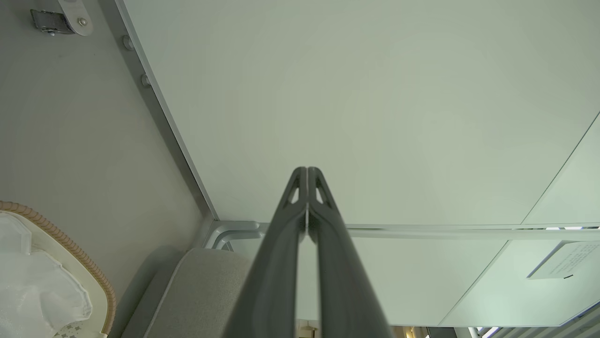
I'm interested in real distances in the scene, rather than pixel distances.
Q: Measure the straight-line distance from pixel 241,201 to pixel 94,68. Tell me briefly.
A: Approximately 54.9 centimeters.
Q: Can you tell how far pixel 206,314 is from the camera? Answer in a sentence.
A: Pixel 206,314 sits about 50.4 centimeters away.
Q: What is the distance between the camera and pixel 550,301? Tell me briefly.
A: Close to 109.1 centimeters.
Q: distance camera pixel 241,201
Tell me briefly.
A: Roughly 82.9 centimeters from the viewpoint.
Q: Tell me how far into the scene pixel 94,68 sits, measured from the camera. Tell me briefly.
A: 48.1 centimeters from the camera.
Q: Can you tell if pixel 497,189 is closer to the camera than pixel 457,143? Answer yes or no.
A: No.
